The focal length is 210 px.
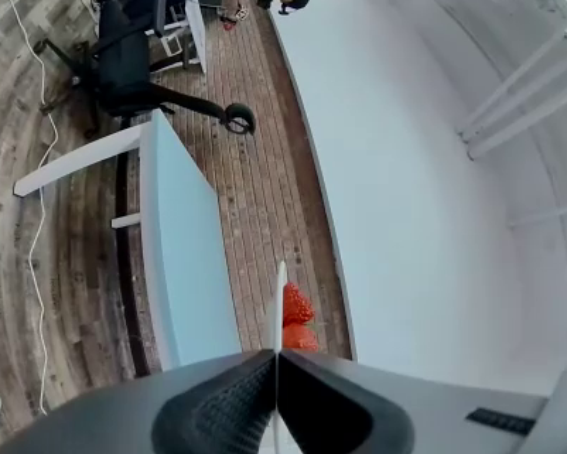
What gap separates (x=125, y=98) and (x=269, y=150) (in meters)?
0.869

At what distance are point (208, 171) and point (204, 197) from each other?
41.8 cm

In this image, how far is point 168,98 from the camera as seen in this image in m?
0.809

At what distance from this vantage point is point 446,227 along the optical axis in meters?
1.184

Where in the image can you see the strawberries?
(299, 309)

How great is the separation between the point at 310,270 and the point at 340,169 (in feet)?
2.045

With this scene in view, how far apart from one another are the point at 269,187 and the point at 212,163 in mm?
401

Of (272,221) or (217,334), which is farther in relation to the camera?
(272,221)

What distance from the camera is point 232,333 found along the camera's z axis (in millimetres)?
956

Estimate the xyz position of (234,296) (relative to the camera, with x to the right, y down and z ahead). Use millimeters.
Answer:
(-282, 394, 1153)

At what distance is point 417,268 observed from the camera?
3.674ft

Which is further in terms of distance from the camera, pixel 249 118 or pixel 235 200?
pixel 235 200

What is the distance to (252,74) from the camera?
1.518 m

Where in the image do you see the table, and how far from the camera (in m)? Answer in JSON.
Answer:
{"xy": [185, 256], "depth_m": 0.596}

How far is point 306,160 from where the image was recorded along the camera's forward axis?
1367mm

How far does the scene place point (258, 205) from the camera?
1.280 meters

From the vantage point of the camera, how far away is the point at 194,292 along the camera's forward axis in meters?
0.592

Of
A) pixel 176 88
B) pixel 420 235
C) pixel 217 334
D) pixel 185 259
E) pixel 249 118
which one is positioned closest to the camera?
pixel 185 259

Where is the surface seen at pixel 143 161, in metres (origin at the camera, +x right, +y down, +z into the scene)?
(-0.368, -0.180, 0.498)
